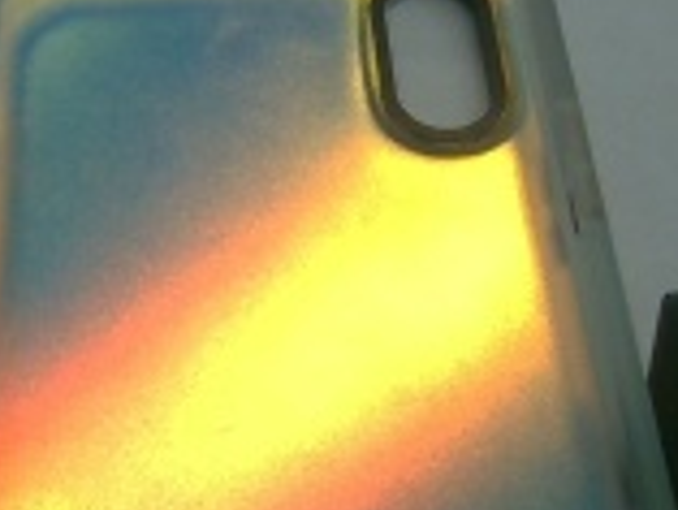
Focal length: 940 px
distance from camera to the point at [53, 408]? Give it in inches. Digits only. 3.4
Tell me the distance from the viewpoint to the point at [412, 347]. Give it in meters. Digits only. 0.091
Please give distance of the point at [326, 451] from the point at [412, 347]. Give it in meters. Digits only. 0.013
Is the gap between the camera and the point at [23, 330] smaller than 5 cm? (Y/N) N
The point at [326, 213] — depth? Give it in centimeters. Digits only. 9.7
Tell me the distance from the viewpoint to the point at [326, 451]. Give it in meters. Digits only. 0.086
